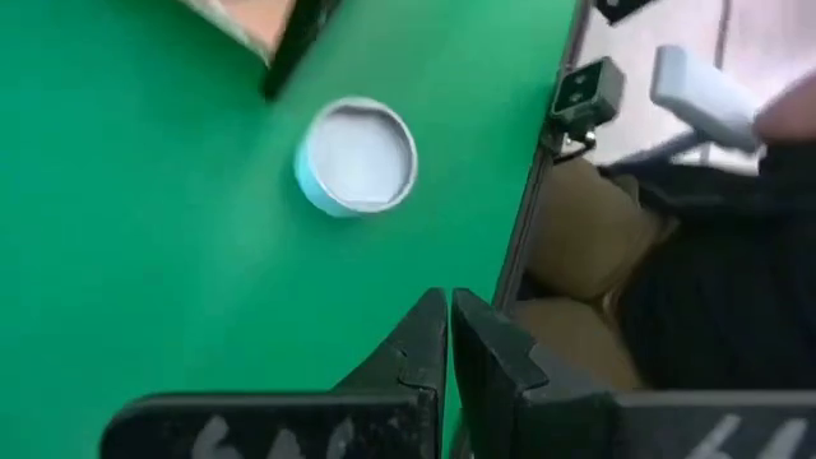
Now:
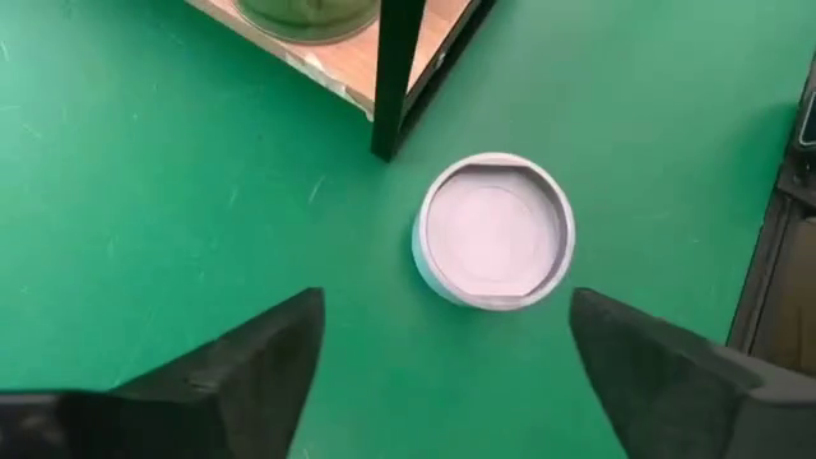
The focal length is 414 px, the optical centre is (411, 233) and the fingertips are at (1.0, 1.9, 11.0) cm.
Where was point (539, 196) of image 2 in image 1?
[392, 134]
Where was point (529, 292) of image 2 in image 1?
[387, 201]
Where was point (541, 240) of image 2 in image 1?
[394, 166]
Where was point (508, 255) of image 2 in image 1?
[372, 175]
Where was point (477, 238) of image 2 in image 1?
[350, 162]
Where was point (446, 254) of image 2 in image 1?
[328, 173]
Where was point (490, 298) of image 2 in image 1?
[361, 204]
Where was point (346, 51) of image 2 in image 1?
[246, 5]
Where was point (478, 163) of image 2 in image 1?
[352, 105]
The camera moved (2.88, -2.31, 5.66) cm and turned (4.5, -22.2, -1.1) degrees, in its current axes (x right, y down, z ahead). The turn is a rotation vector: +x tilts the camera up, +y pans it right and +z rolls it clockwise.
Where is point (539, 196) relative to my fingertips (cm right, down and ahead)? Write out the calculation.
Match in image 1: (392, 134)
Lens distortion: small
With the camera's turn undone = (392, 134) rotated by (-4.5, 22.2, 1.1) degrees = (559, 165)
Parallax in y = 165 − 196 = -31 px
Pixels from centre = 165 − 233 = -68 px
Depth = (focal length × move down − pixels from centre × move ahead) / parallax = (414 × (-2.31) − (-68) × 5.66) / (-31) = (-956.34 − (-384.88)) / (-31) = -571.46 / (-31) = 18.4 cm
Right of the camera = (x − centre x) × depth / focal length = (539 − 411) × 18.4 / 414 = 5.7 cm
Down from the camera = (y − centre y) × depth / focal length = (196 − 233) × 18.4 / 414 = -1.6 cm
From the fingertips = (right, down, depth) − fingertips = (5.7, -1.6, 18.4) − (1.0, 1.9, 11.0) = (4.7, -3.5, 7.4) cm
Between the fingers? no
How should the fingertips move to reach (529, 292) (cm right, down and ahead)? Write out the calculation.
Match in image 1: (387, 201)
Lens distortion: small
With the camera's turn undone = (387, 201) rotated by (-4.5, 22.2, 1.1) degrees = (553, 234)
Parallax in y = 234 − 292 = -58 px
Pixels from centre = 234 − 233 = 1 px
Depth = (focal length × move down − pixels from centre × move ahead) / parallax = (414 × (-2.31) − 1 × 5.66) / (-58) = (-956.34 − 5.66) / (-58) = -962 / (-58) = 16.6 cm
Right of the camera = (x − centre x) × depth / focal length = (529 − 411) × 16.6 / 414 = 4.7 cm
Down from the camera = (y − centre y) × depth / focal length = (292 − 233) × 16.6 / 414 = 2.4 cm
From the fingertips = (right, down, depth) − fingertips = (4.7, 2.4, 16.6) − (1.0, 1.9, 11.0) = (3.7, 0.5, 5.6) cm
Between the fingers? no
